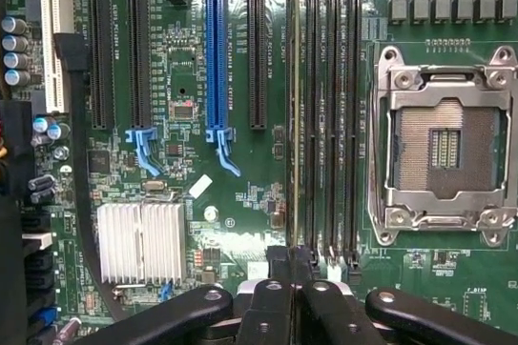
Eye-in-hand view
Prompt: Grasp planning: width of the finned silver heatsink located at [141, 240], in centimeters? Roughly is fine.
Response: 4

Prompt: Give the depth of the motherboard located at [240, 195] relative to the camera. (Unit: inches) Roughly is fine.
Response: 8

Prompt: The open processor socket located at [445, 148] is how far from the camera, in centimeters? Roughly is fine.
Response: 19

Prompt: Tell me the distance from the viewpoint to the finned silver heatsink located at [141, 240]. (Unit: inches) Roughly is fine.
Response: 8

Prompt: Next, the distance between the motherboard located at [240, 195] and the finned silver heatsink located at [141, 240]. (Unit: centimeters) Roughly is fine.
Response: 6

